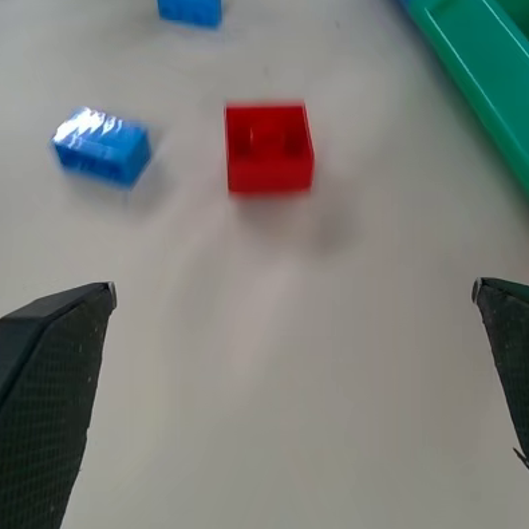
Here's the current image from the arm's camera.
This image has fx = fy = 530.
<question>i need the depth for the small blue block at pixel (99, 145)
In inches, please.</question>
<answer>7.8</answer>
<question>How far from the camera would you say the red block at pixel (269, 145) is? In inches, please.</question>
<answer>7.8</answer>
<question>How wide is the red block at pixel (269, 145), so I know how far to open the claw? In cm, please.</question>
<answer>3.1</answer>
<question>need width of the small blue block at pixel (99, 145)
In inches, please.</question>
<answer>1.0</answer>
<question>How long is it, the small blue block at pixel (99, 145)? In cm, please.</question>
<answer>3.5</answer>
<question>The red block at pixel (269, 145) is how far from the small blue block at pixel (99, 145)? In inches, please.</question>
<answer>2.5</answer>
